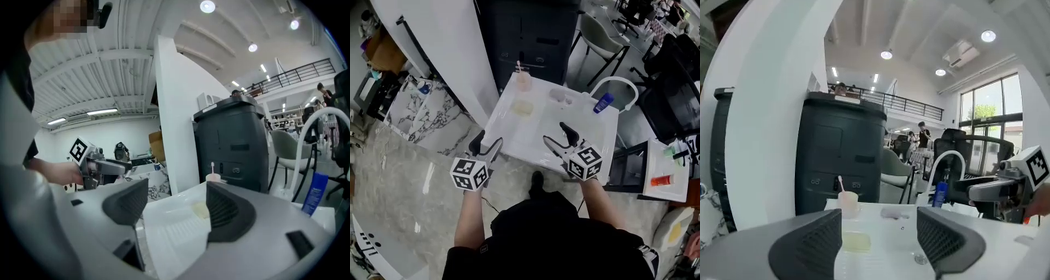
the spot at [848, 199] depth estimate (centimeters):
44.4
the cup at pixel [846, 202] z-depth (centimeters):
42.9
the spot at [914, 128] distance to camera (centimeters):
712.0
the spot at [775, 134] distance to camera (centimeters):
37.2
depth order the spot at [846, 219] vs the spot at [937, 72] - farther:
spot at [937, 72]
